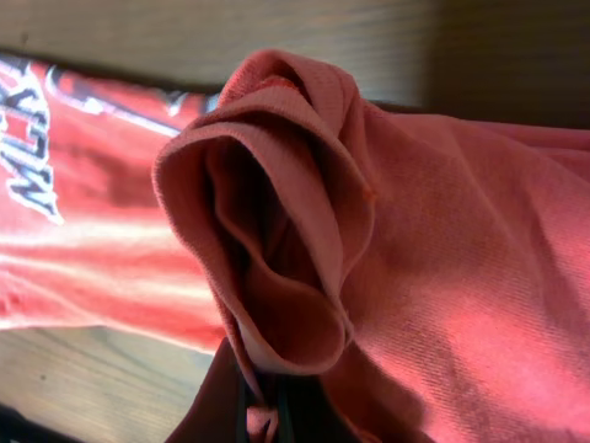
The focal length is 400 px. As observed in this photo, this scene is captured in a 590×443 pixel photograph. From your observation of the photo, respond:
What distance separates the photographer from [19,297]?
267mm

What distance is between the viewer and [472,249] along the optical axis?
12.7cm

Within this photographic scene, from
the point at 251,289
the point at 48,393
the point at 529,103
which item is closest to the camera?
the point at 251,289

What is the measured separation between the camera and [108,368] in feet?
1.006

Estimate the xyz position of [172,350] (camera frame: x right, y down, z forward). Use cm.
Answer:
(-8.6, 9.0, 27.3)

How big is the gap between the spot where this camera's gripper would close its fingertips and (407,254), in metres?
0.061

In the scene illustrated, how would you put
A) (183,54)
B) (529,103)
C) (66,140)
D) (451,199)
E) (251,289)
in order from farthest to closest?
(66,140) > (183,54) > (529,103) > (451,199) > (251,289)

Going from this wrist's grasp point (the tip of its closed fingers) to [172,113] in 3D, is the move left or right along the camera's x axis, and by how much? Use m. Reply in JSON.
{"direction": "left", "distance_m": 0.051}

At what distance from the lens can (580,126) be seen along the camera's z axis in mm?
151

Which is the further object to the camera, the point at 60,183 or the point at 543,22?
the point at 60,183

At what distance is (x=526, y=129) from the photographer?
0.150 meters

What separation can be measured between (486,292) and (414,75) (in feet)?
0.281

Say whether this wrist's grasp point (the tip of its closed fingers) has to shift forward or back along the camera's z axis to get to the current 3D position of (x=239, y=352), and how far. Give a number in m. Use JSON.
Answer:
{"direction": "back", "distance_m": 0.022}

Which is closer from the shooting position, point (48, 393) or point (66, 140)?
point (66, 140)

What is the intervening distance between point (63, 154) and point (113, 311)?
0.330 ft

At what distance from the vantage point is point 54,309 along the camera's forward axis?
258 mm

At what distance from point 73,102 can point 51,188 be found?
0.055 meters

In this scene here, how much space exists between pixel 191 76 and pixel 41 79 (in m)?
0.089

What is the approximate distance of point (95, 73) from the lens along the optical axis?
0.655 ft

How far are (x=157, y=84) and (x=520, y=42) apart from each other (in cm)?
15.4

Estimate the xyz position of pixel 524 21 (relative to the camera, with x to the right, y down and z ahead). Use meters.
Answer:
(0.078, -0.069, 0.143)

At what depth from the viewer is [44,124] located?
0.210m

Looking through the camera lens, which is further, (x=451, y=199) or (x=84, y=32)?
(x=84, y=32)

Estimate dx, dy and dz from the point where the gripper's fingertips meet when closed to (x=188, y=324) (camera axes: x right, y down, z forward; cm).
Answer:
(-5.5, 2.6, 13.8)

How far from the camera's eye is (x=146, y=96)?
19.2 centimetres

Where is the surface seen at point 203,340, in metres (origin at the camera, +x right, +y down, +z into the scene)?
(-0.054, 0.070, 0.231)

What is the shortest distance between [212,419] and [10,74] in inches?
9.23
